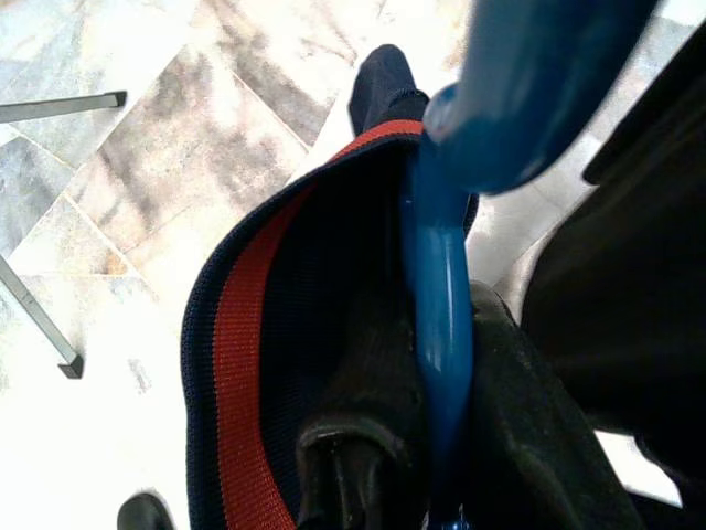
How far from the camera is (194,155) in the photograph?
0.77 metres

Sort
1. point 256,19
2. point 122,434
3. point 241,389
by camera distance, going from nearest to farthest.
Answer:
1. point 241,389
2. point 122,434
3. point 256,19

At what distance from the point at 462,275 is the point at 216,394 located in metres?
0.05

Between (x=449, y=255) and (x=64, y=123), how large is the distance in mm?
953

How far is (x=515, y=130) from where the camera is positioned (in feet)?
0.20

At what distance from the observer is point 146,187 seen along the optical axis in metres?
0.77

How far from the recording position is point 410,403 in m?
0.06

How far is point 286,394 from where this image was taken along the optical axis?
0.09 m

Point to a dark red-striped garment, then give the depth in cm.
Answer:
(287, 364), 9.1 cm

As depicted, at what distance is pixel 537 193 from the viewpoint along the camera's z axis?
699 mm

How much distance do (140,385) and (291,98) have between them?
1.747 ft

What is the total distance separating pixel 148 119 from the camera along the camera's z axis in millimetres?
792

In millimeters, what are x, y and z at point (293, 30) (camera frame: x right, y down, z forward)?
(-106, -414, 799)

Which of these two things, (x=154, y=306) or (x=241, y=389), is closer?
(x=241, y=389)

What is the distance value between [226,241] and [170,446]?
70.9 centimetres

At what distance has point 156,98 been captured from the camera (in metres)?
0.80

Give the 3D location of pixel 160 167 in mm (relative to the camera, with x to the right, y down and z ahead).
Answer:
(-334, -162, 770)

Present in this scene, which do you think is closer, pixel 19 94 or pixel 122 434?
pixel 122 434
